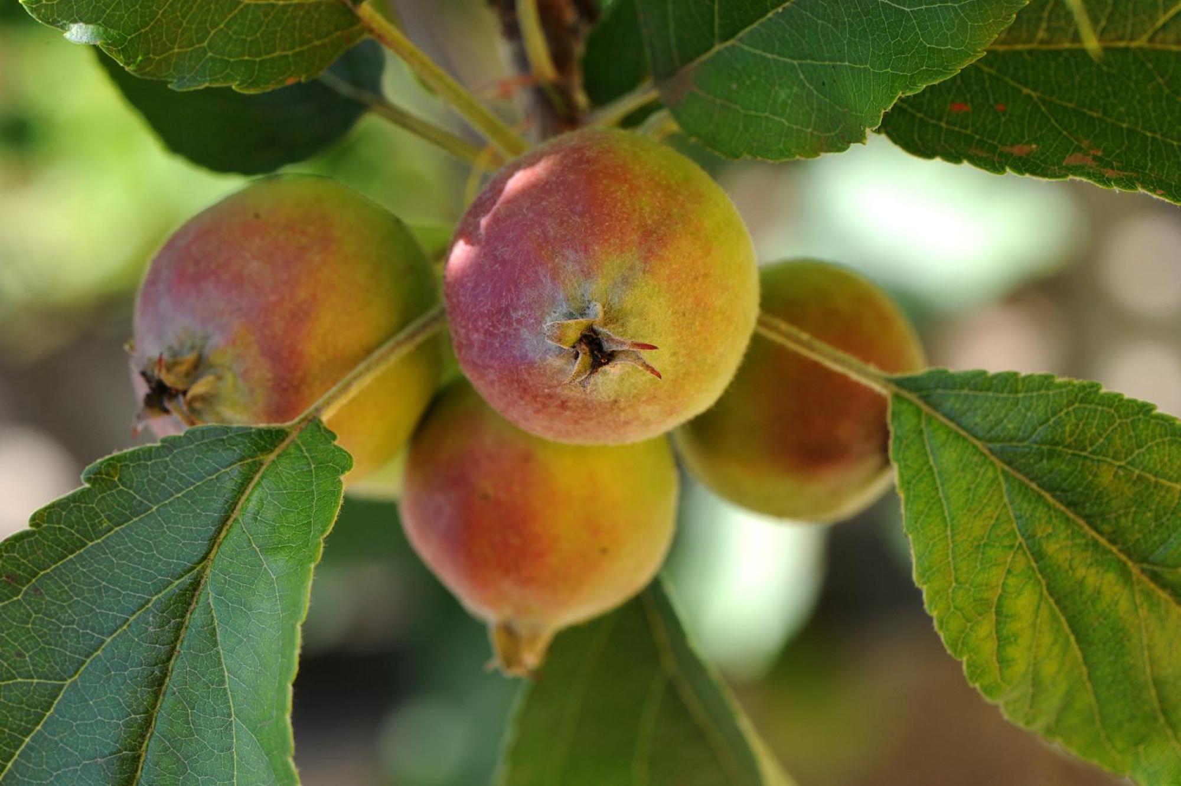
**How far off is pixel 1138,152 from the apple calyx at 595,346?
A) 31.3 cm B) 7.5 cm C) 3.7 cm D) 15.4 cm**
B) 7.5 cm

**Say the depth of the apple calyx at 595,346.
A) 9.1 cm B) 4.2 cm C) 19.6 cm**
C) 19.6 cm

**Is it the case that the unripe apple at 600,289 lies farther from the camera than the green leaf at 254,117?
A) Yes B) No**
B) No

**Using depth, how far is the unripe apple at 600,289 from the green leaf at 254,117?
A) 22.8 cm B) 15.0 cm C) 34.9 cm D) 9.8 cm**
D) 9.8 cm

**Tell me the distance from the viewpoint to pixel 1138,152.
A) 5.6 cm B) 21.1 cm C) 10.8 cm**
B) 21.1 cm

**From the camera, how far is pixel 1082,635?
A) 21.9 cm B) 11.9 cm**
A) 21.9 cm

